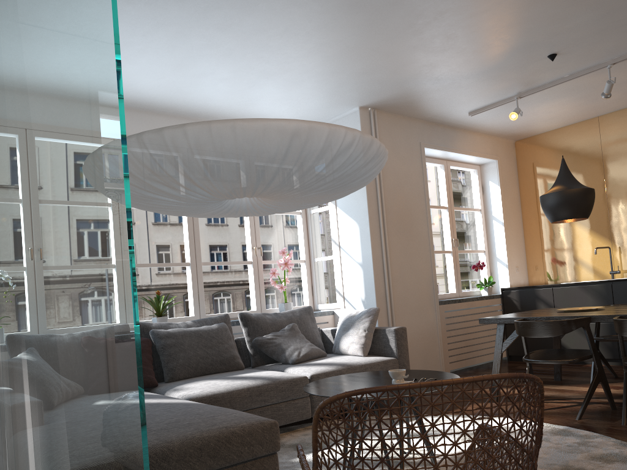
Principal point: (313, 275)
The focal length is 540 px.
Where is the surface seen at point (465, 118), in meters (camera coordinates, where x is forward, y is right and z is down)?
(5.96, 1.67, -1.73)

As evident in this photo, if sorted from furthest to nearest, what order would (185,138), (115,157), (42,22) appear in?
(185,138), (42,22), (115,157)

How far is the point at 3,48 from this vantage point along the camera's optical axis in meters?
1.47

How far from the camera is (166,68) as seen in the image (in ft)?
13.5

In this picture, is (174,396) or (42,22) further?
(174,396)

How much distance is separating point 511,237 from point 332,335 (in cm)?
308

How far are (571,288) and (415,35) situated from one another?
3.43 meters

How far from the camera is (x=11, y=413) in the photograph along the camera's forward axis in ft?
5.20

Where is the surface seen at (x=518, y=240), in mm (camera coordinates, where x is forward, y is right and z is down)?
(6974, 2646, -457)

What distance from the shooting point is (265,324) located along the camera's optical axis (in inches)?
187

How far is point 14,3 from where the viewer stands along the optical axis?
135 cm

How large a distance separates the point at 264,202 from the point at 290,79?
6.98 ft

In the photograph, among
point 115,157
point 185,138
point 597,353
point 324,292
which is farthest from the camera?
point 324,292

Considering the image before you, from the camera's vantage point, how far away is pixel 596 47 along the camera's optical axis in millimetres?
4380

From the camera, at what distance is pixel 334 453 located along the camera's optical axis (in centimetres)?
326

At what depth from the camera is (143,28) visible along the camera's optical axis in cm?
351

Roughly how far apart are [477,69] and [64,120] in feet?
14.1

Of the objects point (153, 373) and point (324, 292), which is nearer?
point (153, 373)

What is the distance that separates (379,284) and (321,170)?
122 inches

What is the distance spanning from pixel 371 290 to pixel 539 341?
2.32 metres

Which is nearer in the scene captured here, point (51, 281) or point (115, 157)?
point (115, 157)

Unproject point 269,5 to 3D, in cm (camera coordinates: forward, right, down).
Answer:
(336, -27, -168)

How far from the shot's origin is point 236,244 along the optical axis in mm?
54180
